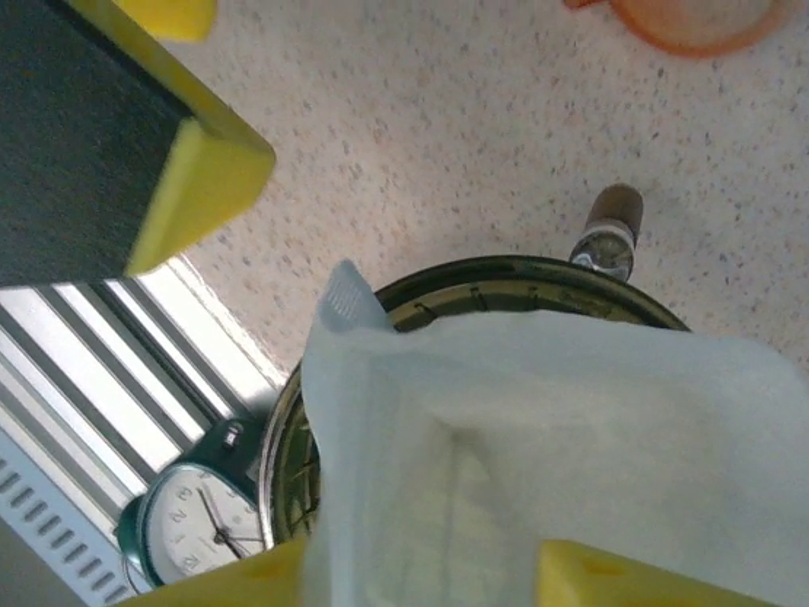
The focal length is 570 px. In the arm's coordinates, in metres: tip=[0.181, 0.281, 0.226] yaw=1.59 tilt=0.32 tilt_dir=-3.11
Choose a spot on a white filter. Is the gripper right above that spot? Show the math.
White filter: at (480, 437)
Spot straight below the gripper: (430, 538)
Gap right in the picture ≈ 0.009 m
Gap up in the picture ≈ 0.016 m
Picture right, in the arm's axes = (cos(yaw), sin(yaw)) = (cos(1.59), sin(1.59)) = (-0.019, 1.000)
Picture up, in the arm's axes = (-sin(yaw), cos(yaw)) = (-1.000, -0.019)
Move = gap right × picture right + gap up × picture up = 0.009 × (-0.019, 1.000) + 0.016 × (-1.000, -0.019) = (-0.016, 0.009) m
Target = tip + move = (0.181, 0.281) + (-0.016, 0.009) = (0.165, 0.290) m
Distance to move = √((-0.016)² + 0.009²) = 0.018 m
Lined up (within 0.02 m)? 0.018 < 0.02, so yes
